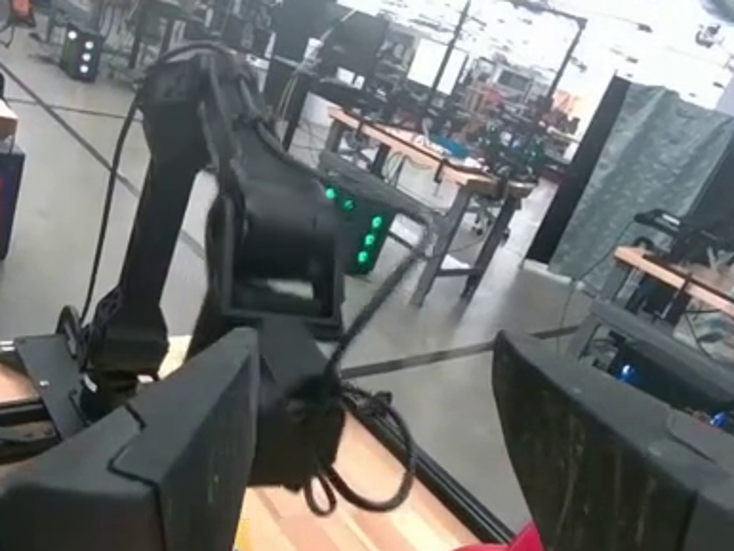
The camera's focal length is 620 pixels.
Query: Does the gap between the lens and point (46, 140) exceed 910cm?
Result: No
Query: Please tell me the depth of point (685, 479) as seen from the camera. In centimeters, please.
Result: 6.5cm
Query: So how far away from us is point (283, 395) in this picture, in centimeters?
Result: 31.4cm
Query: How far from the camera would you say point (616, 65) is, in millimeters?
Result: 5462mm
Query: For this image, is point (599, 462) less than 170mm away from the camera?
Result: Yes
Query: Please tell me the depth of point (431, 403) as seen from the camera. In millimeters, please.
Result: 2834mm
